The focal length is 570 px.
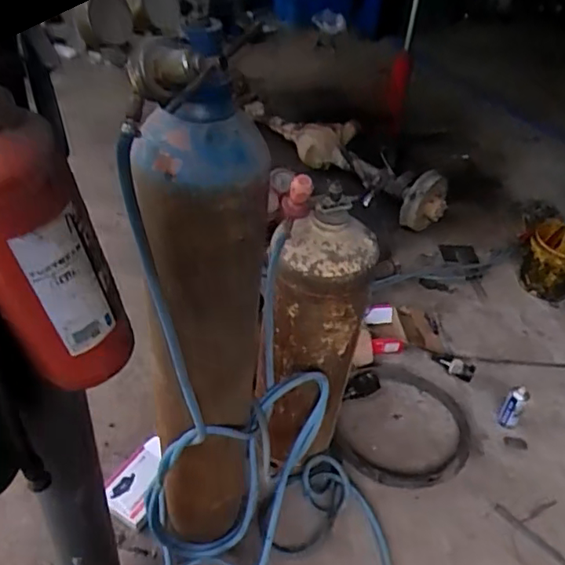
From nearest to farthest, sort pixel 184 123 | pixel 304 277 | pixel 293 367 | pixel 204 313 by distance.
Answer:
pixel 184 123 < pixel 204 313 < pixel 304 277 < pixel 293 367

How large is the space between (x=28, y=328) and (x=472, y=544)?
152.9 centimetres

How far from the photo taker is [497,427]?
6.376 ft

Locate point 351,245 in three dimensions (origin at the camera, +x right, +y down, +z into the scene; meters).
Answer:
(0.149, -0.080, 1.219)

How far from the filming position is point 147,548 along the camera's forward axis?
4.960 feet

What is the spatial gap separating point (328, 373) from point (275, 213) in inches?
16.94

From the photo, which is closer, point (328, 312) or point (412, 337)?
point (328, 312)

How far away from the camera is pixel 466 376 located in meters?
2.032

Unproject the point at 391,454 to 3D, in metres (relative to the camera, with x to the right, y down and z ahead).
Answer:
(0.355, 0.559, 1.844)

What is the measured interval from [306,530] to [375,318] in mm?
837

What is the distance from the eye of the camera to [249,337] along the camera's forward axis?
0.971m

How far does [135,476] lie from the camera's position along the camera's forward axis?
5.366 ft

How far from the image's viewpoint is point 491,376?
2058mm

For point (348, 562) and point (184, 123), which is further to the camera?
point (348, 562)

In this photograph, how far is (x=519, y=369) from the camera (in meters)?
2.080

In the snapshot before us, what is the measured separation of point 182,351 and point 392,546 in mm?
990

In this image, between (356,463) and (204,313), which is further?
(356,463)

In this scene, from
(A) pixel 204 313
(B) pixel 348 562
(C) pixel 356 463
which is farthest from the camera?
(C) pixel 356 463

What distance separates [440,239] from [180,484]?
164.4cm

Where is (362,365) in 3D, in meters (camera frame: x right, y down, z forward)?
(0.285, 0.294, 2.018)

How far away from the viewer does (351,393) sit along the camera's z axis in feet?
6.447

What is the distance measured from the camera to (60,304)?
51.2 cm

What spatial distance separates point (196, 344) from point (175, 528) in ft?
2.575
